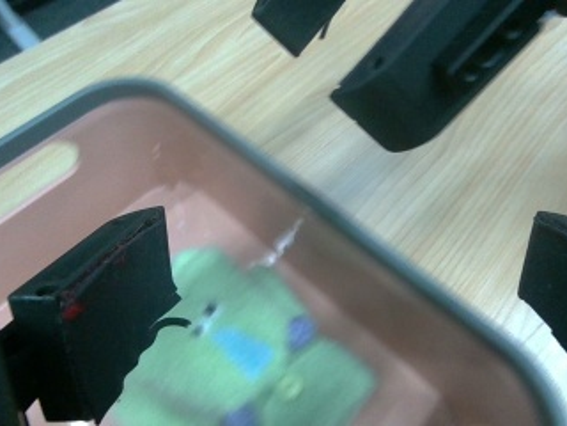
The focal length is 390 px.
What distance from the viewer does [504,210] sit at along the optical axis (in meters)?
0.26

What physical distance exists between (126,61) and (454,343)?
360 mm

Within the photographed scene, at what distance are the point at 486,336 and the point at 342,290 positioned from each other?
0.273 feet

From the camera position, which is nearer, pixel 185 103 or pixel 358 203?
pixel 185 103

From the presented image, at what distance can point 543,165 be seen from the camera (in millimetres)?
270

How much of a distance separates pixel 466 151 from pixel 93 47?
354 mm

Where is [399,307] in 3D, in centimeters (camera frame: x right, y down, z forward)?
(5.1, 4.2, 16.5)

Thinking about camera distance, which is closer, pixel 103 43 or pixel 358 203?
pixel 358 203

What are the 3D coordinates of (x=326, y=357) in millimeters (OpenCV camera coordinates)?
(21, 68, 180)

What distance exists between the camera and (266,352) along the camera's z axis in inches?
7.04

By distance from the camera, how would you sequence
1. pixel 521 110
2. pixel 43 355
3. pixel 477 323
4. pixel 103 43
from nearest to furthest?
pixel 43 355 → pixel 477 323 → pixel 521 110 → pixel 103 43

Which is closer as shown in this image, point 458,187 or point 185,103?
point 185,103

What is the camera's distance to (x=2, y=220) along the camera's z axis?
0.712 feet

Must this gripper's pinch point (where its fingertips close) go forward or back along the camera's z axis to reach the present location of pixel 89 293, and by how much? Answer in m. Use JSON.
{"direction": "back", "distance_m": 0.054}

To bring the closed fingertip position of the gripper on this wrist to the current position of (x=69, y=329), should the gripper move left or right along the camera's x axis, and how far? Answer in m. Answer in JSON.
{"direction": "left", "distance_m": 0.046}

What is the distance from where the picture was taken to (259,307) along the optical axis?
0.19 m

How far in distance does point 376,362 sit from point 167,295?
162mm

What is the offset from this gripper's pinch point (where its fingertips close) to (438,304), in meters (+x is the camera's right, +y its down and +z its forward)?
(0.041, 0.027, 0.029)

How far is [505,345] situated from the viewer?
5.08 inches

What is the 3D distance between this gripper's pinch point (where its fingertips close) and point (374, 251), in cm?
4.6

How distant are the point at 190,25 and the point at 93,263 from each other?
38.3 centimetres

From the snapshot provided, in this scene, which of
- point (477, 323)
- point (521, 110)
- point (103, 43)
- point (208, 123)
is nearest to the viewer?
point (477, 323)

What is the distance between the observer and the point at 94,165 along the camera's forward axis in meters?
0.24

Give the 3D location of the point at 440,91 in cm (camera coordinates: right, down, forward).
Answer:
(3.2, -2.5, 7.6)

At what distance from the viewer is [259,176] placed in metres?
0.19

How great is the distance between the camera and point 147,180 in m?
0.27

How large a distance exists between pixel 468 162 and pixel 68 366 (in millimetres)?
285
